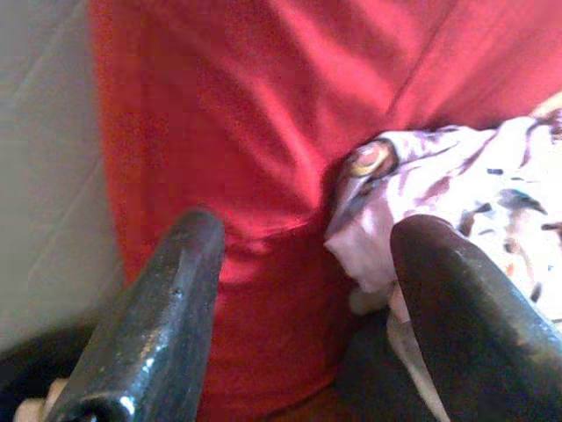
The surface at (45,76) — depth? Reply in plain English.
The surface at (45,76) sits about 348 mm away.
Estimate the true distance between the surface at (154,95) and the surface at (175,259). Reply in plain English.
Somewhere around 217 mm.
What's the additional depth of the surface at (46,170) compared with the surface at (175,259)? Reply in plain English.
326 mm farther.
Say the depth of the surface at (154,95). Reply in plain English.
About 254 mm.
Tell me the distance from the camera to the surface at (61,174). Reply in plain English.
Somewhere near 407 mm.
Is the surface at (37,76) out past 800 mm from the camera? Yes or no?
no
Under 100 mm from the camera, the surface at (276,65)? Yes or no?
no
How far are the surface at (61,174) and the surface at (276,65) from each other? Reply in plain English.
Estimated: 298 mm.
